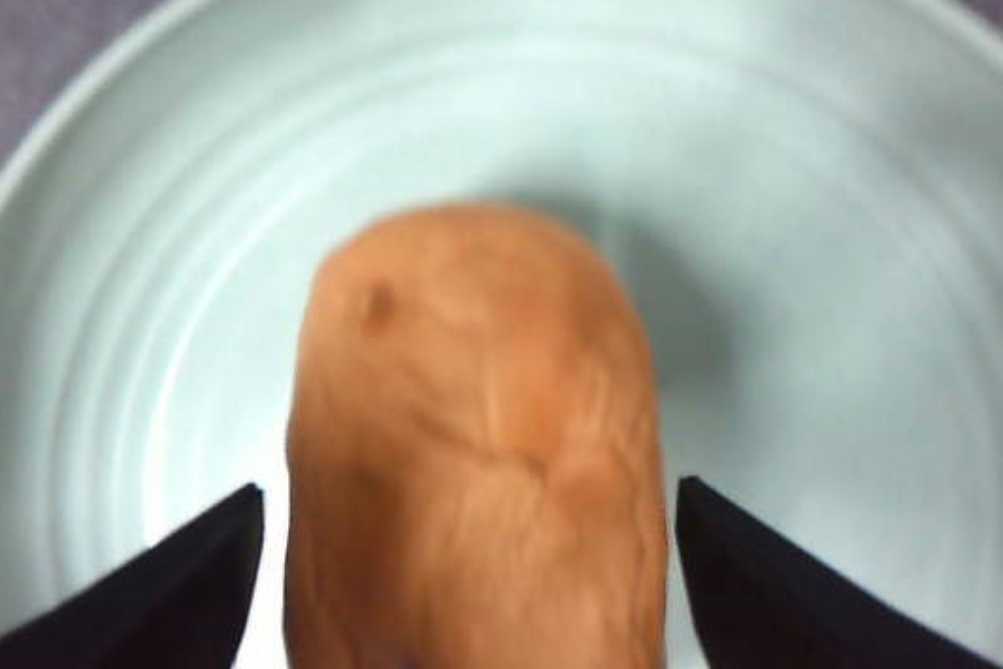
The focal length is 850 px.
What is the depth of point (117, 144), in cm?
14.2
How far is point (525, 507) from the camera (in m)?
0.098
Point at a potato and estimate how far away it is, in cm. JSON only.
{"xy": [472, 479], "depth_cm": 9.8}
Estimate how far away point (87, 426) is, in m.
0.153
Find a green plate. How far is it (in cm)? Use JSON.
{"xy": [832, 140], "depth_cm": 13.5}
